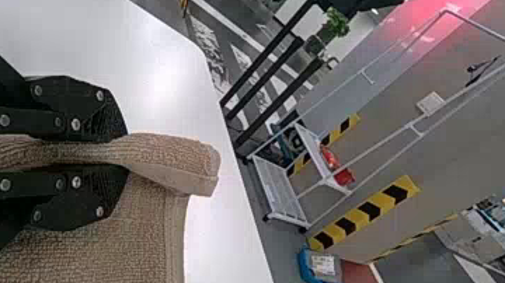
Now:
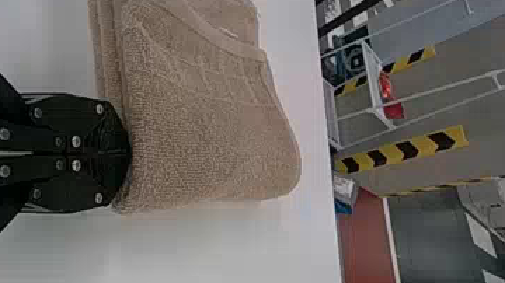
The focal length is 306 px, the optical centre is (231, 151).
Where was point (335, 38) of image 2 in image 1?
[273, 125]
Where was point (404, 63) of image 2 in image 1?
[338, 133]
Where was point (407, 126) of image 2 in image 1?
[361, 188]
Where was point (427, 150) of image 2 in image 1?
[387, 205]
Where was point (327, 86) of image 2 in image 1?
[278, 170]
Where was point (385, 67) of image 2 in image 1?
[322, 141]
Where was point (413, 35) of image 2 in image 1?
[335, 109]
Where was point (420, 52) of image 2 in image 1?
[347, 121]
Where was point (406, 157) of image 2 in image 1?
[372, 217]
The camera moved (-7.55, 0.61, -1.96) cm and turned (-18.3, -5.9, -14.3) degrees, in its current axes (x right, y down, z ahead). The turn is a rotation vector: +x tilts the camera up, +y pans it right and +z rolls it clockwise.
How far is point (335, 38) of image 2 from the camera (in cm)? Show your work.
Match in image 1: (273, 125)
Lens distortion: small
Corrected for the turn = (273, 125) rotated by (18.3, 5.9, 14.3) degrees = (329, 36)
Shift in x = 329 - 335 = -6 px, too small to triangulate
Estimated depth: about 264.7 cm
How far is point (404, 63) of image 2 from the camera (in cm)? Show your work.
Match in image 1: (338, 133)
Lens distortion: small
Corrected for the turn = (338, 133) rotated by (18.3, 5.9, 14.3) degrees = (397, 63)
Shift in x = 397 - 404 = -7 px, too small to triangulate
Estimated depth: about 210.7 cm
